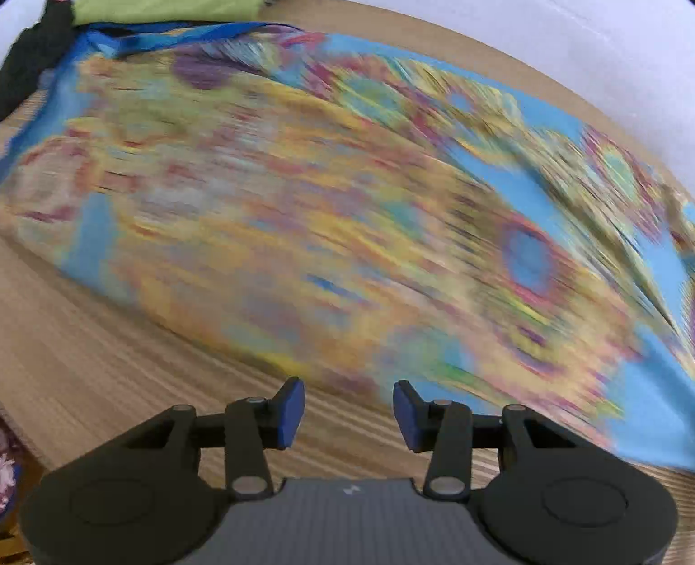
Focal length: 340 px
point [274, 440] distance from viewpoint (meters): 0.087
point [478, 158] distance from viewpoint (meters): 0.293
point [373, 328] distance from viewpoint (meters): 0.202
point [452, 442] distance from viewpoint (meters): 0.073
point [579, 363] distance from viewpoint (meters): 0.210
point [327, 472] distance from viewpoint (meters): 0.162
